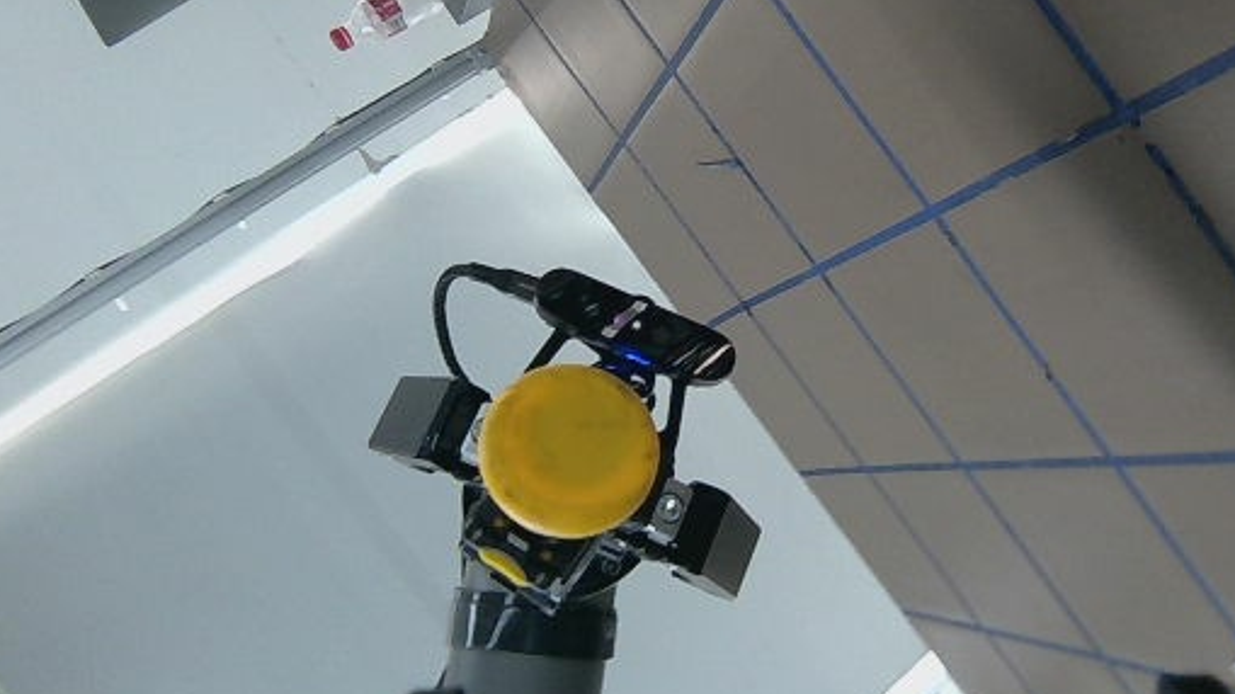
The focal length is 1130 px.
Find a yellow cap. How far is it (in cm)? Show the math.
Location: (568, 440)
Edge pixels: (507, 390), (631, 513)
Span in the image = √((631 − 507)² + (513 − 390)²) = 175 px
True span ≈ 4.5 cm
Depth = focal length × true span / span in the image = 1130 × 4.5 / 175 = 29.1 cm
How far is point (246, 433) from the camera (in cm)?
235.8
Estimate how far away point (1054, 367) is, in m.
0.854
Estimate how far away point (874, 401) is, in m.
1.171
